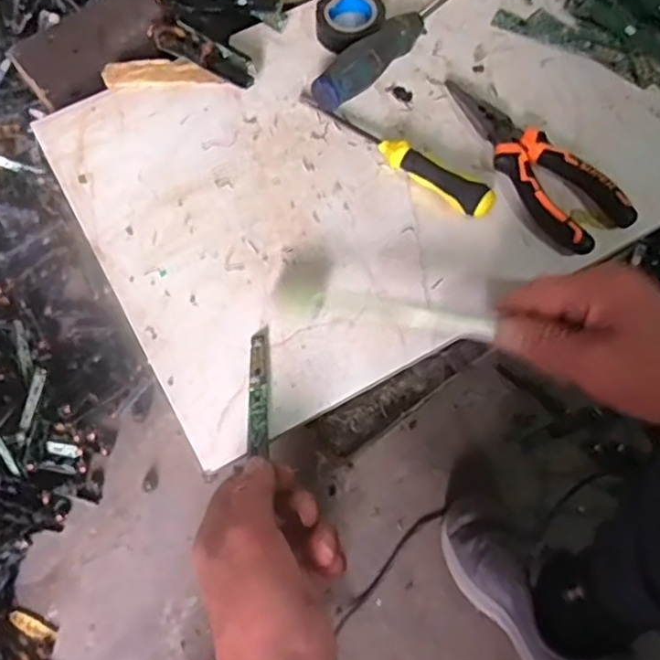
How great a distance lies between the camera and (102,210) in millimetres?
441

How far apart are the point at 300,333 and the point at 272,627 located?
177mm

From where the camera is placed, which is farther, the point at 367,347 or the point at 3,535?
the point at 3,535

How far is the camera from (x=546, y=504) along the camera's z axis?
2.672 feet

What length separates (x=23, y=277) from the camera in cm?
87.6

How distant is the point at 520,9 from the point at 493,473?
521 millimetres

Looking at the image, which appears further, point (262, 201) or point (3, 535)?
point (3, 535)

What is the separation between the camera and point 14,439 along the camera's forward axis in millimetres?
769

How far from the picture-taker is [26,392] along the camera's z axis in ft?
2.62

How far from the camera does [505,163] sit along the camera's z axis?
46.3cm

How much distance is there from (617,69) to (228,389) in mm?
369

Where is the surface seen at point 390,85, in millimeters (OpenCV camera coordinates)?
(44, -181, 499)

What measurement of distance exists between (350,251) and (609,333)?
169 millimetres

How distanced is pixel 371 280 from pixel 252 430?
0.12 m

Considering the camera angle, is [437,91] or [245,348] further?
[437,91]

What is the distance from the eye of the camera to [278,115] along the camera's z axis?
482mm

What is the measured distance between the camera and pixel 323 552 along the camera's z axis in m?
0.34

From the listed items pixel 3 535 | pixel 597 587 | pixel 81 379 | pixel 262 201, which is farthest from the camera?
pixel 81 379

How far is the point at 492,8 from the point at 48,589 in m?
0.75

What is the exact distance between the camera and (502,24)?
521 millimetres

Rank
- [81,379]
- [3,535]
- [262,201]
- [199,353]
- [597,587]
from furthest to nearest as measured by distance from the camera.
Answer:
[81,379], [3,535], [597,587], [262,201], [199,353]

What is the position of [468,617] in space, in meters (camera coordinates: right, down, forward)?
(0.150, 0.317, 0.755)

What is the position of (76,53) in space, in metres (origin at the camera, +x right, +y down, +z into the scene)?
(-0.200, -0.218, 0.509)
